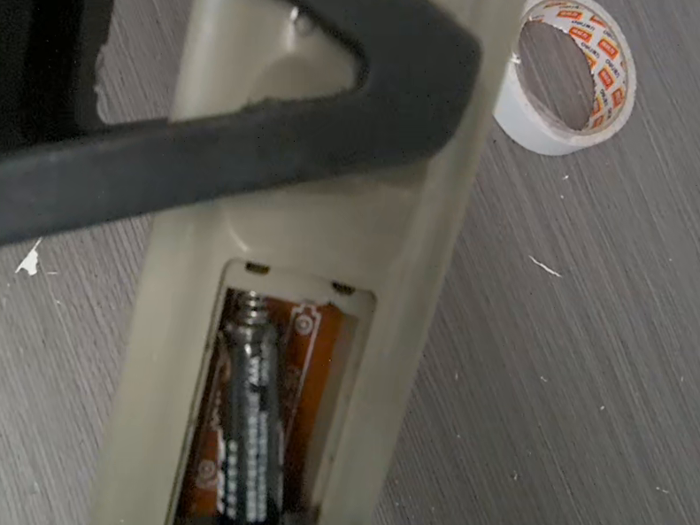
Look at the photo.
Along the camera's viewing axis, the spot at (211, 65) is 80 mm out.
Along the camera's viewing axis, the spot at (626, 324) is 409 mm out.
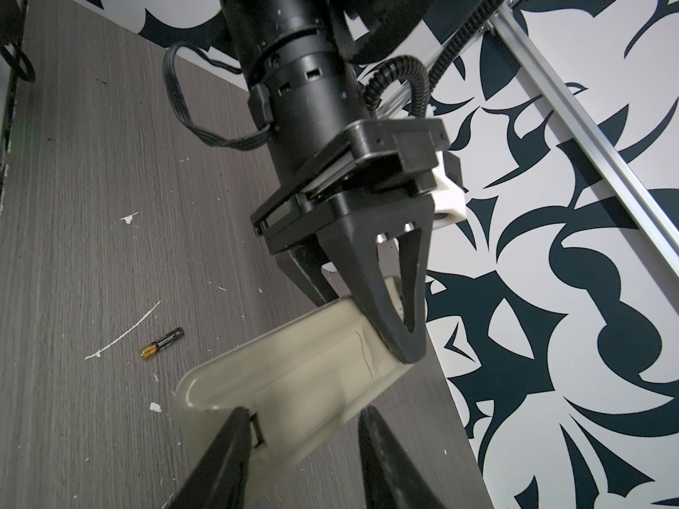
Along the camera's viewing axis, the spot at (640, 157) is 531 mm out.
Along the camera's viewing axis, the spot at (474, 104) is 704 mm out.
